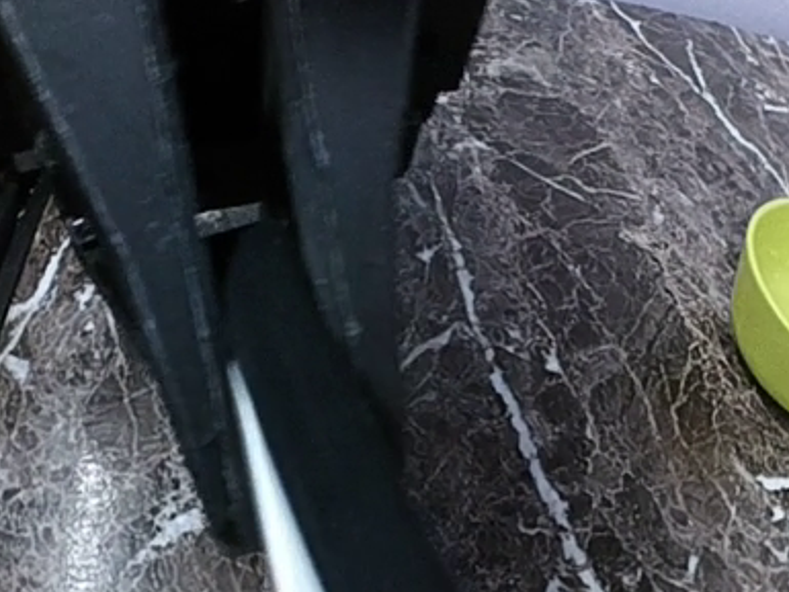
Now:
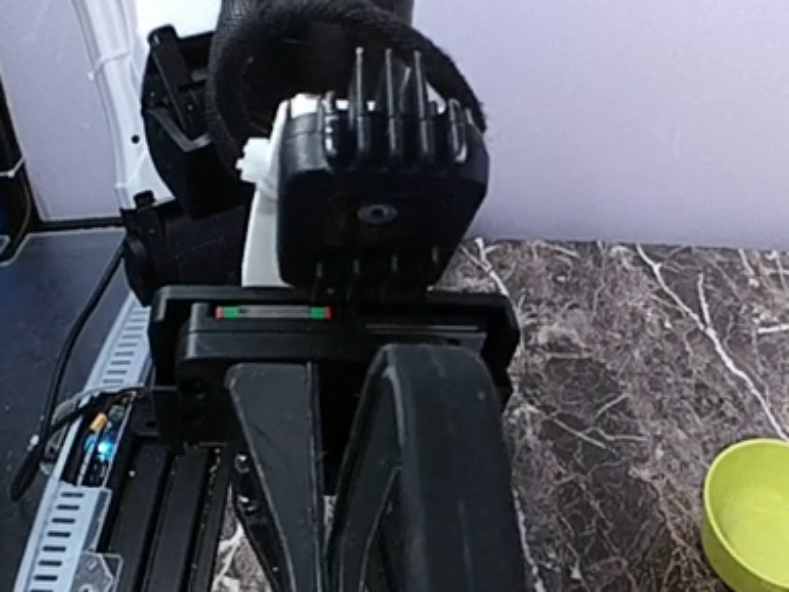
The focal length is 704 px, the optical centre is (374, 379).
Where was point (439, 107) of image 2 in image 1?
moved
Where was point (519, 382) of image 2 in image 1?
[462, 113]
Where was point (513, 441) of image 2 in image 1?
[454, 180]
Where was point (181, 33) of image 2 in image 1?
out of view
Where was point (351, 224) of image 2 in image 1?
moved
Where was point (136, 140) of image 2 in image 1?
out of view
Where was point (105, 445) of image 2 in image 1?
out of view
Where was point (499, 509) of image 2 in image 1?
on the gripper
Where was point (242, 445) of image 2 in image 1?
moved
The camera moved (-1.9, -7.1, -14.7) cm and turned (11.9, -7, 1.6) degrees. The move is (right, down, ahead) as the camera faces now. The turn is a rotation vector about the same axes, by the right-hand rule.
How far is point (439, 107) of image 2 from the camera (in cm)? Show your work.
Match in image 1: it moved, so can't triangulate
Depth by eye: about 11.4 cm
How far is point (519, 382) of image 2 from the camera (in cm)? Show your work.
Match in image 1: (462, 113)
Lens distortion: too large to triangulate
Depth by eye: about 52.2 cm
